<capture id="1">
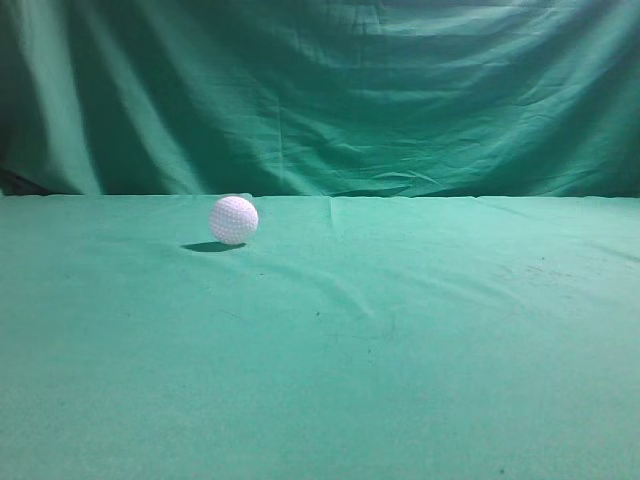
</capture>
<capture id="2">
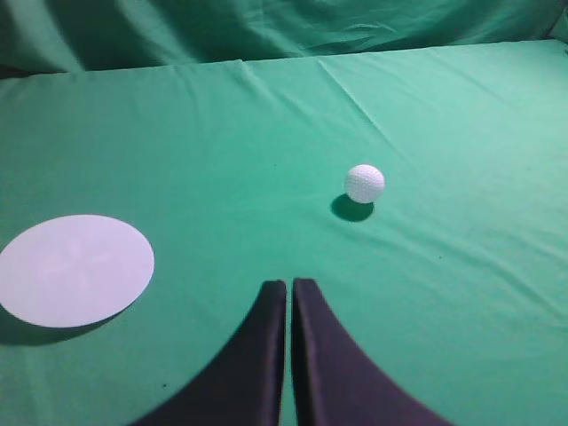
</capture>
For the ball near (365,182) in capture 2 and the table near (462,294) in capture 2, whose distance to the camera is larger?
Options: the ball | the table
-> the ball
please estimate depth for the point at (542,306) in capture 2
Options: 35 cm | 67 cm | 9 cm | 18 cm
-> 35 cm
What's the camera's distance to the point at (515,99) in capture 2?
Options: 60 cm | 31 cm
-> 60 cm
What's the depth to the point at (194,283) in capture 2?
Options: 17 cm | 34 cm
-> 34 cm
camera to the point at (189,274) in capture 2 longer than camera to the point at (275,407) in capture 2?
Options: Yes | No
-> Yes
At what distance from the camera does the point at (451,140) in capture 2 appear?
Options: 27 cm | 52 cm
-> 52 cm
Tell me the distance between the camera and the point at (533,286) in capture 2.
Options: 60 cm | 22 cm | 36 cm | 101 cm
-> 36 cm
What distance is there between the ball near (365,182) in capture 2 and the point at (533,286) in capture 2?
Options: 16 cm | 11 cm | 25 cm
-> 16 cm
